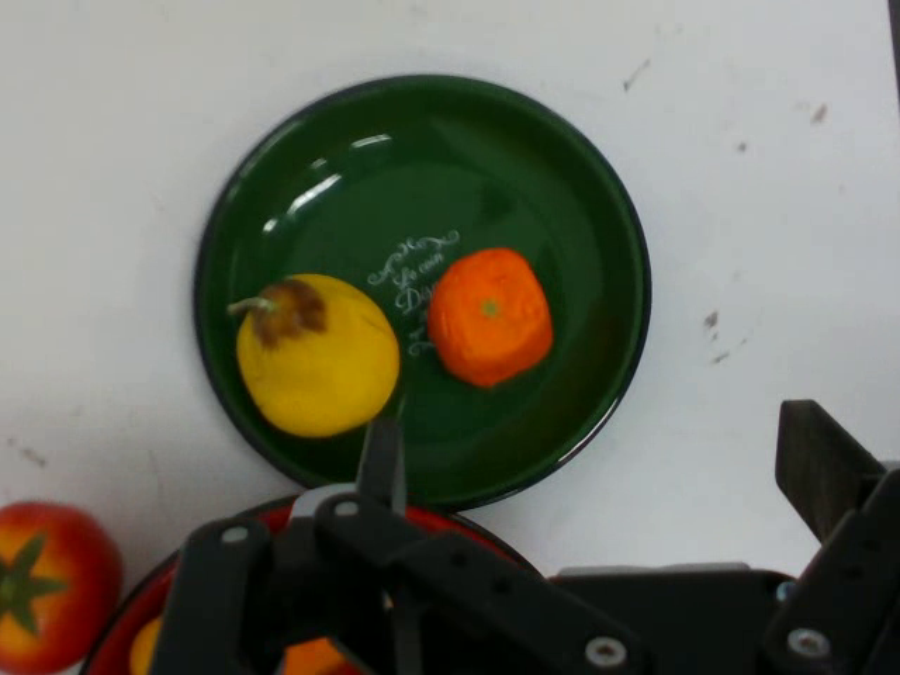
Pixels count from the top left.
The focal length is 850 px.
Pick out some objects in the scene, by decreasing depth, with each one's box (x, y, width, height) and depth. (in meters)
1. green plate: [194, 76, 457, 433]; 0.459 m
2. red bowl: [80, 496, 454, 179]; 0.368 m
3. yellow fruit: [229, 274, 170, 163]; 0.360 m
4. red tomato: [0, 502, 122, 173]; 0.359 m

